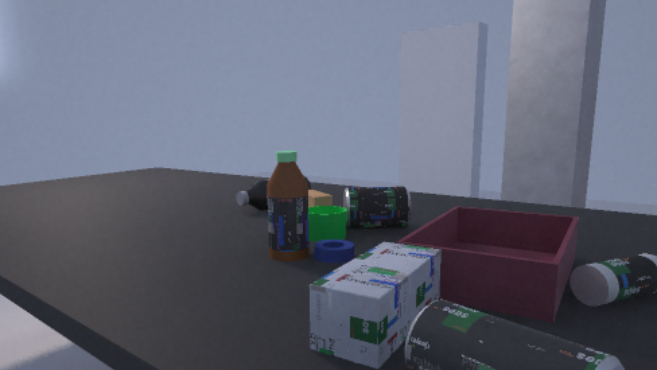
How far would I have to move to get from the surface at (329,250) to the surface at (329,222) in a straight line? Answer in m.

0.11

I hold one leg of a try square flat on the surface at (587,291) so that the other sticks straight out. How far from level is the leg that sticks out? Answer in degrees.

0

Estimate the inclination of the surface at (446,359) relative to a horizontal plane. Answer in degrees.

73

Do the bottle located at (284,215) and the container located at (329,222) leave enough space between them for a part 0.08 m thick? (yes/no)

no

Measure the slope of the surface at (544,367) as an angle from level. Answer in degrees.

40

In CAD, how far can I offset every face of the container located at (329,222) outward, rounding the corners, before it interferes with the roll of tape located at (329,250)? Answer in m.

0.05

